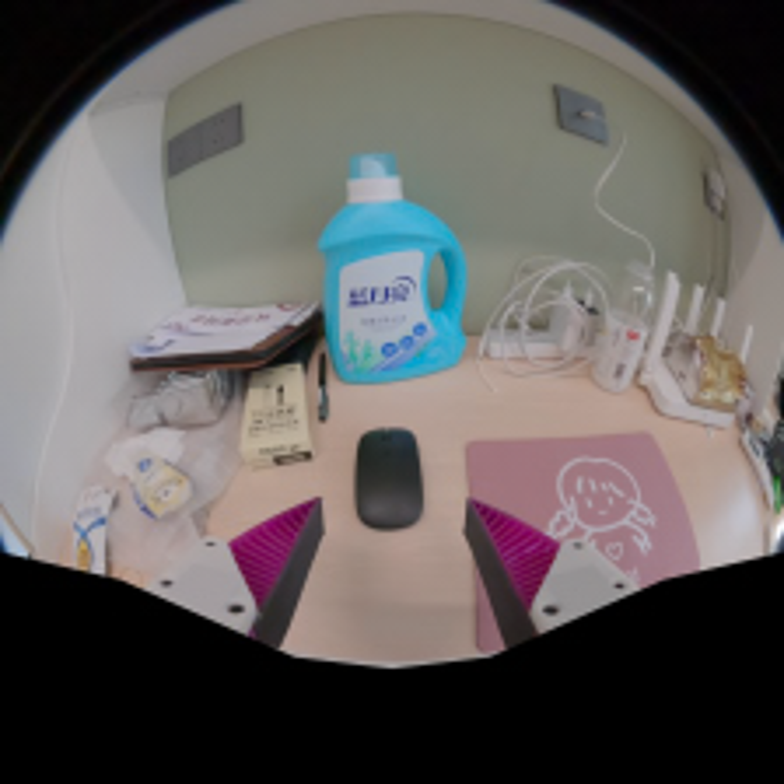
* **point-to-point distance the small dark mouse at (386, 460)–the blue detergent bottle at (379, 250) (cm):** 21
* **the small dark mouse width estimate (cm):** 5
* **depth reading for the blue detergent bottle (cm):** 29
